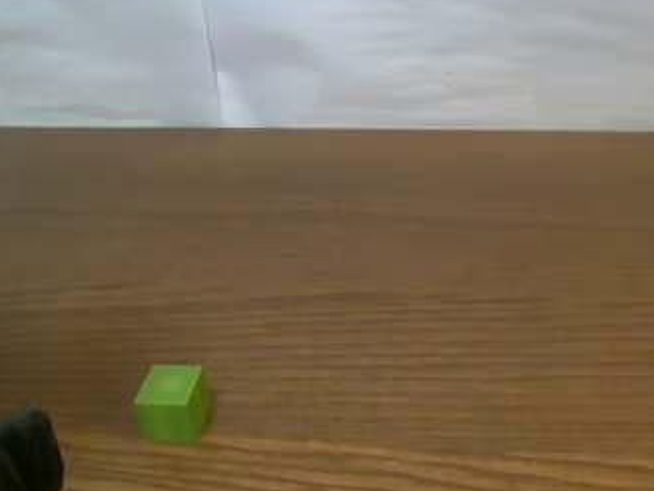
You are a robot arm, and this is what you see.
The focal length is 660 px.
How much is the width of the green cube? Answer in a sentence.
=> I'd say 0.036 m.
